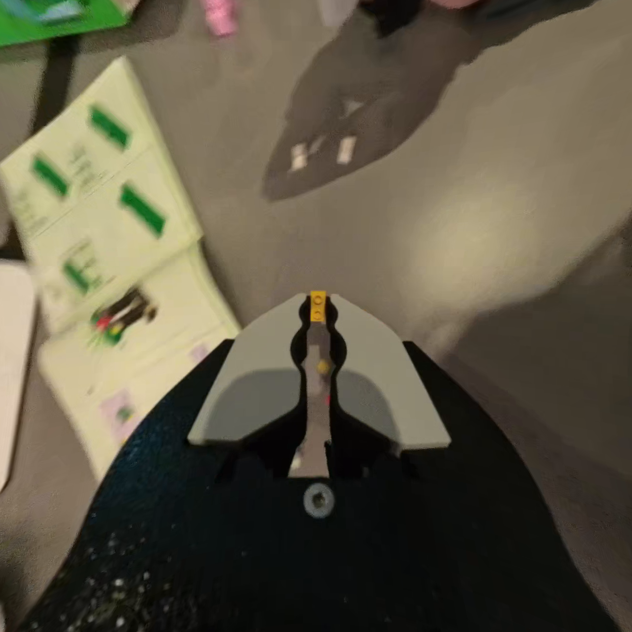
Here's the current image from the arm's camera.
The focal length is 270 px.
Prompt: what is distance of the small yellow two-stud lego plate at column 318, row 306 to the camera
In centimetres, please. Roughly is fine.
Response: 13 centimeters

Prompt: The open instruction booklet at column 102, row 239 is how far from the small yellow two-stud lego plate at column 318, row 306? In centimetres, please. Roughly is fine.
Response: 23 centimeters

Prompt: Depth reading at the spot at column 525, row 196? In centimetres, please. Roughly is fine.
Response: 17 centimeters

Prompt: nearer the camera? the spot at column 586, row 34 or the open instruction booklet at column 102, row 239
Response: The spot at column 586, row 34

